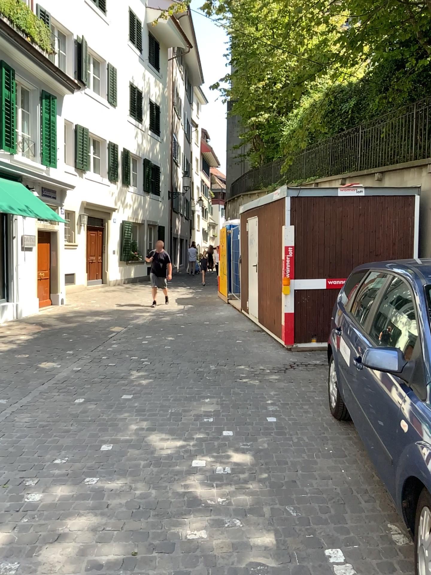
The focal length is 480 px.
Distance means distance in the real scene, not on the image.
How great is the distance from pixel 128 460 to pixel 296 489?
4.17 ft

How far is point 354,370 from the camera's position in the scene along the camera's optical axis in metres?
3.14

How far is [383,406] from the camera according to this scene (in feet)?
8.15

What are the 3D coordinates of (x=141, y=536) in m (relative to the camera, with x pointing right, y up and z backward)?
(-0.41, -1.36, -2.61)

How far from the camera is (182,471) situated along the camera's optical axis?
3.40 m

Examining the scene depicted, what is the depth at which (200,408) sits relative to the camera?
15.3ft

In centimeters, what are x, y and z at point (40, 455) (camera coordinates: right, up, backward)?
(-135, -131, -369)

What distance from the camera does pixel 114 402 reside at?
4871mm

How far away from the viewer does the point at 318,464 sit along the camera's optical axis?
3.48 meters

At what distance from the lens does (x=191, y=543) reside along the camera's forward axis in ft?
8.34

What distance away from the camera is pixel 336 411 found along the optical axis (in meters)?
4.35

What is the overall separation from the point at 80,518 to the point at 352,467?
6.14 ft

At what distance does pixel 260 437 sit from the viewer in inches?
157

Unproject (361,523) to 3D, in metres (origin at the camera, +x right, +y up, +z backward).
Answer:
(0.82, -1.34, -2.71)

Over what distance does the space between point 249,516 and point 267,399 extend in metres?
2.12
